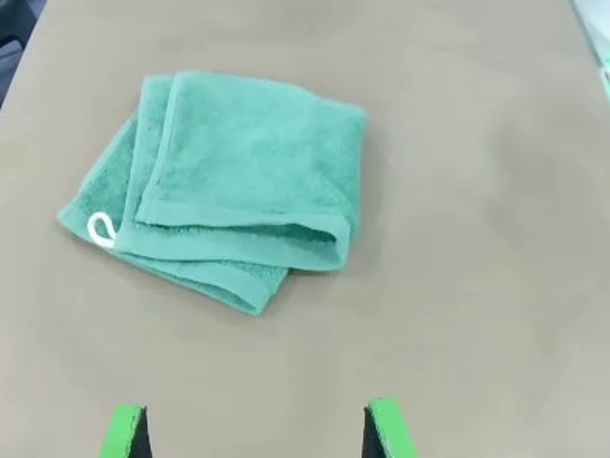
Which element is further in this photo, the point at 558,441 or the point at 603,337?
the point at 603,337

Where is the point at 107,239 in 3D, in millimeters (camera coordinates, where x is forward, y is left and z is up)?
(388, 141, -6)

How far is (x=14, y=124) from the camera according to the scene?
0.46m

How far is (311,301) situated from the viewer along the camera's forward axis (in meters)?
0.39

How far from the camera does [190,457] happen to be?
33.7 cm

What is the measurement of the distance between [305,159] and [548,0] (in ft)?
1.28

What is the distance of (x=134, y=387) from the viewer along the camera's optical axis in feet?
1.17

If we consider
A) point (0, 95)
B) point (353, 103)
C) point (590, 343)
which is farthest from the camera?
point (0, 95)

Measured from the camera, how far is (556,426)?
1.187 feet

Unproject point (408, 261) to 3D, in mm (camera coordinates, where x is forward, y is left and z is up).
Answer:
(415, -78, -23)

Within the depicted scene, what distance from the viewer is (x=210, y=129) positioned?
430 millimetres

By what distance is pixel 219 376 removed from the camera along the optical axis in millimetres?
364

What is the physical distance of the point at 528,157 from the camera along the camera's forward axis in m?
0.47

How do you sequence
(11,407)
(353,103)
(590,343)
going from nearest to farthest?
1. (11,407)
2. (590,343)
3. (353,103)

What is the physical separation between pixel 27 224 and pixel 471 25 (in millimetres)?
467

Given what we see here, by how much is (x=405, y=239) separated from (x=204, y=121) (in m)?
0.18

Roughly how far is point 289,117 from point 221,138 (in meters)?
0.06

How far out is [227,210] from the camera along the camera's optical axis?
39.3cm

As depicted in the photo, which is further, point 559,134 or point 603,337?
point 559,134

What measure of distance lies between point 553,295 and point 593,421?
0.10 m

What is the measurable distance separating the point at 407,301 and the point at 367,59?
0.24 metres

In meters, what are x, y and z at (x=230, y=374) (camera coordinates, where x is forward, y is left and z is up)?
(0.365, 0.049, -0.097)

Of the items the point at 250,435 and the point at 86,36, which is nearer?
the point at 250,435
